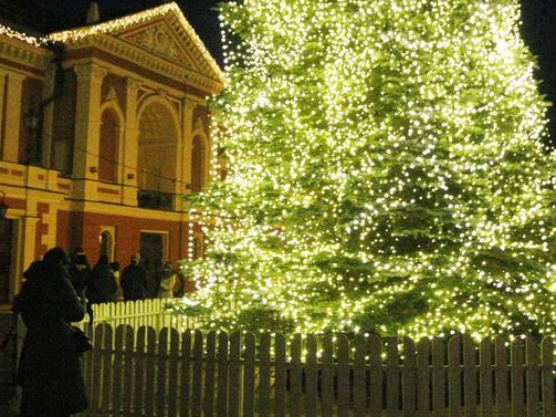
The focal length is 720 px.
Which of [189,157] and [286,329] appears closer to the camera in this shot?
[286,329]

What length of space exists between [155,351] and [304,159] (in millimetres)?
3454

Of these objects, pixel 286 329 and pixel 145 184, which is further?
pixel 145 184

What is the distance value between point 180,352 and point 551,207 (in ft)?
18.0

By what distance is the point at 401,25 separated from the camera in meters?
9.10

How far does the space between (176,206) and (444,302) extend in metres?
23.9

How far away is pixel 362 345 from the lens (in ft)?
21.4

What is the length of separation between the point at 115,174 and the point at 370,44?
821 inches

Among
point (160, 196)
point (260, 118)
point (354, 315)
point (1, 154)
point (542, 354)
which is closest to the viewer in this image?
point (542, 354)

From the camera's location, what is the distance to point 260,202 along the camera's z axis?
9.61 meters

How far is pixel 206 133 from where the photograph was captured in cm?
3384

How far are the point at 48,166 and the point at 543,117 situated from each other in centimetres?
2114

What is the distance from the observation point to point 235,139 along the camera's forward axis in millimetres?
10516

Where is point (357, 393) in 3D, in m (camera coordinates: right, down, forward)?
(0.67, 1.55, 6.30)

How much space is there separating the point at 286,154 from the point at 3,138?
1894 cm

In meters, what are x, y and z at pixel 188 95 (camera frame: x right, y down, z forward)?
(-4.07, -5.14, 32.46)

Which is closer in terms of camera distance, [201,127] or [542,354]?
[542,354]

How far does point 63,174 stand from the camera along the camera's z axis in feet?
87.8

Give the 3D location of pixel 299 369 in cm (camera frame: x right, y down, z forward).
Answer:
(18, 140, 648)

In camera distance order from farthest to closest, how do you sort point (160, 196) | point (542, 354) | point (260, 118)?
point (160, 196) > point (260, 118) > point (542, 354)

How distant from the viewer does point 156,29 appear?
30.2 m

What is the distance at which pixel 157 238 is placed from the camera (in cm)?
3077

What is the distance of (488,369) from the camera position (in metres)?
6.32
